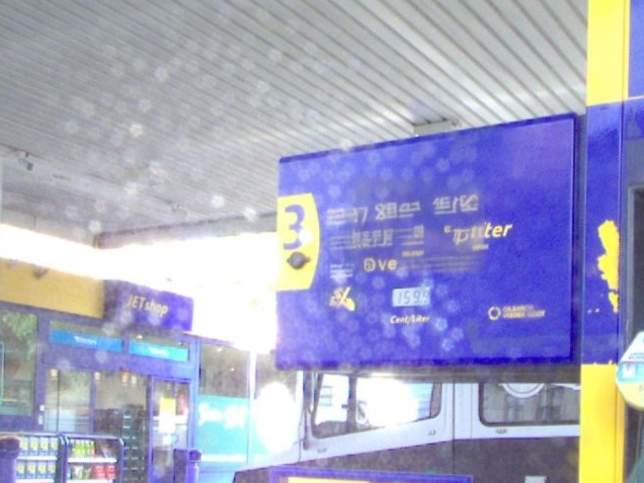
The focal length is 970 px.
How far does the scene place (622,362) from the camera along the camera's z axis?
1.18 meters

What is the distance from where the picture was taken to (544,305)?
1247mm

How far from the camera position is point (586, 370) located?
123 centimetres

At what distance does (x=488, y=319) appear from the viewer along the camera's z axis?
126 centimetres

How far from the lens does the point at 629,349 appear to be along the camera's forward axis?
47.8 inches

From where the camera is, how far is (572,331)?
1222mm
